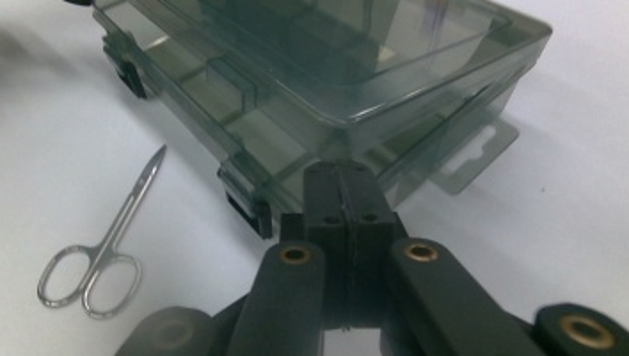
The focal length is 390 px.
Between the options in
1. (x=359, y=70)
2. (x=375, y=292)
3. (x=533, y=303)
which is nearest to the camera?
(x=375, y=292)

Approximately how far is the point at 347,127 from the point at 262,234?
7.5 centimetres

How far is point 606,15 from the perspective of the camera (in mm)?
245

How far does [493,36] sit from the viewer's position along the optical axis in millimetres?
179

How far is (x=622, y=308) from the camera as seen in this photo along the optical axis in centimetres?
14.1

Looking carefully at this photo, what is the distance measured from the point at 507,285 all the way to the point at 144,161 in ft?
0.56

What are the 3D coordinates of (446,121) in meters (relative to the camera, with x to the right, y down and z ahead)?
(0.048, -0.020, 0.140)

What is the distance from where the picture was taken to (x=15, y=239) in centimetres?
16.7

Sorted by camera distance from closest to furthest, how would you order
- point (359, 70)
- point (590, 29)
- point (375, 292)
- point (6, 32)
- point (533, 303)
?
point (375, 292) → point (533, 303) → point (359, 70) → point (590, 29) → point (6, 32)

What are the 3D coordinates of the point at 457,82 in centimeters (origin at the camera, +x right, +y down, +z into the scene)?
(4.9, -3.2, 13.2)

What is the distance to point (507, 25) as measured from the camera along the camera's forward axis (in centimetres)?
17.5

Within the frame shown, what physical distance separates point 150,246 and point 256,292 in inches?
4.66

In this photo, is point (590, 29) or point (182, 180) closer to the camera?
point (182, 180)

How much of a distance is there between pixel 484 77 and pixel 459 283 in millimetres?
107

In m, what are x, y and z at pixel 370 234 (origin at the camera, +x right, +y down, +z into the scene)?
(0.011, 0.011, 0.077)

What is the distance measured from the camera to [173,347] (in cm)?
5.2

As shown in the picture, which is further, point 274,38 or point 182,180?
point 274,38

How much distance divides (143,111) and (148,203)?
0.06 m

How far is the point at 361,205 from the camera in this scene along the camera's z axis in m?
0.08

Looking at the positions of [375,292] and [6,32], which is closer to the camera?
[375,292]

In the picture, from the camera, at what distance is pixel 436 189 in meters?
0.17

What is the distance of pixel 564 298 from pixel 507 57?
9.2 centimetres

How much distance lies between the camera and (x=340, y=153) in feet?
0.35
